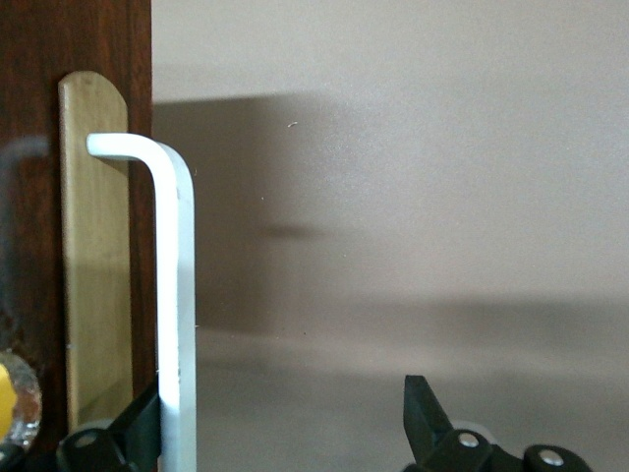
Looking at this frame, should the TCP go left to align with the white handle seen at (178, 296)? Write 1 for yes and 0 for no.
1

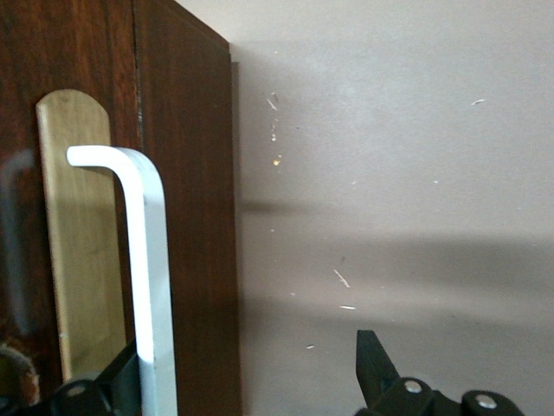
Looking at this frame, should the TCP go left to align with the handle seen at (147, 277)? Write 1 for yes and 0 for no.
1

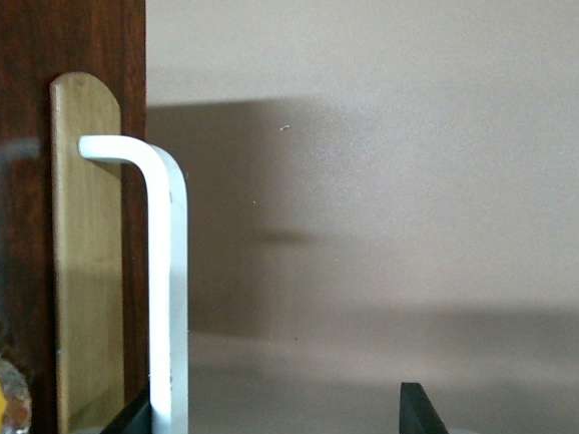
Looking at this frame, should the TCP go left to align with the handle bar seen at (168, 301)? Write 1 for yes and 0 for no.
1

